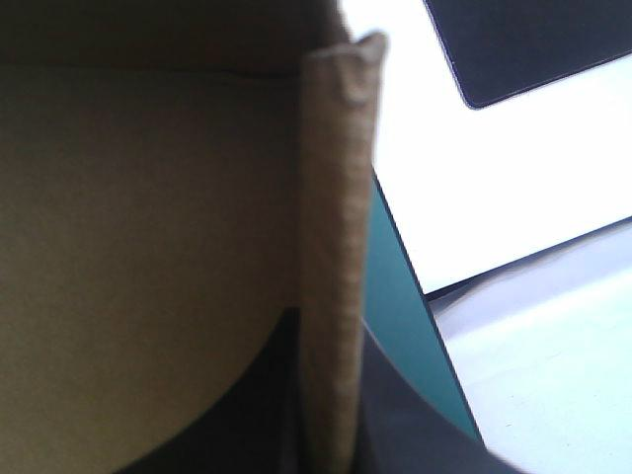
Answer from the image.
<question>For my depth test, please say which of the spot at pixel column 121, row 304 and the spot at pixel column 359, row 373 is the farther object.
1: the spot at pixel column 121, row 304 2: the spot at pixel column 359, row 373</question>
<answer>1</answer>
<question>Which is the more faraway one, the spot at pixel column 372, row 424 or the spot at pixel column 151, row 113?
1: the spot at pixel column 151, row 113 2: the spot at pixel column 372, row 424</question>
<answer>1</answer>
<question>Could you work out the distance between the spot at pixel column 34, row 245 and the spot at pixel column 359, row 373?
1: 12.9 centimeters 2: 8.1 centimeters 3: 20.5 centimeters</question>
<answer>1</answer>
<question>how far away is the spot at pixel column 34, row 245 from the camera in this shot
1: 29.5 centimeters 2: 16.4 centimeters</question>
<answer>2</answer>
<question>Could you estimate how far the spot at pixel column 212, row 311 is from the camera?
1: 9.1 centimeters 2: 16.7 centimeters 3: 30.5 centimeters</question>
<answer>2</answer>
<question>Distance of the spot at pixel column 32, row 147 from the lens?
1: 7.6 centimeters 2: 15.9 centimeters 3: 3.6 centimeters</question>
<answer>2</answer>
